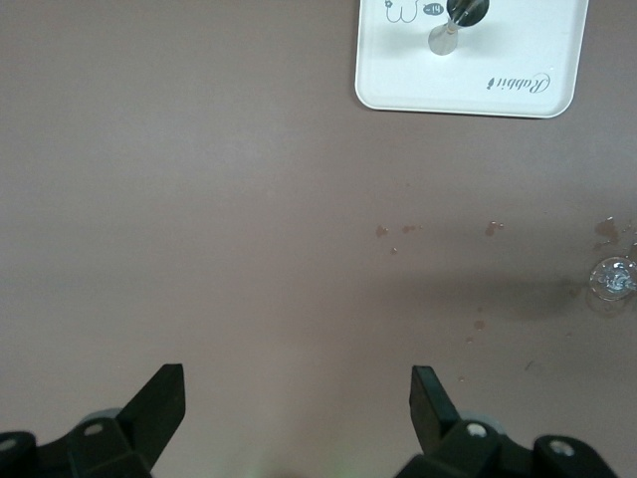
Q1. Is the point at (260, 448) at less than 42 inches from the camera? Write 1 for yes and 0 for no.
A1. 1

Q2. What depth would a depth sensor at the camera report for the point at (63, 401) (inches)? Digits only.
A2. 26.4

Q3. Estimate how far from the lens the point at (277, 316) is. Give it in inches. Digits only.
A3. 24.6

